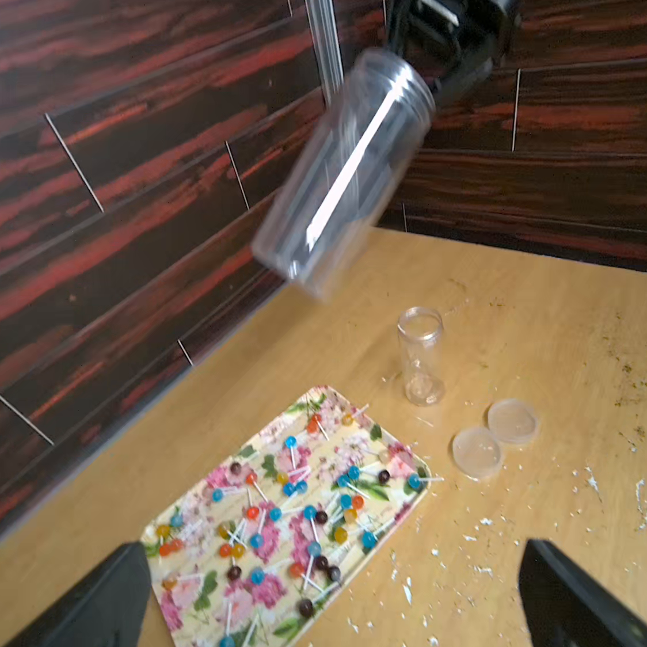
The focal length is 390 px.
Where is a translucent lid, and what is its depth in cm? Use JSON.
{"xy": [510, 418], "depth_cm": 46.8}
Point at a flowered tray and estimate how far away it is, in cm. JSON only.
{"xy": [234, 615], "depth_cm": 38.1}
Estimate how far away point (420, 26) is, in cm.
20.7
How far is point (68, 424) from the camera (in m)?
0.55
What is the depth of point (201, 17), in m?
0.55
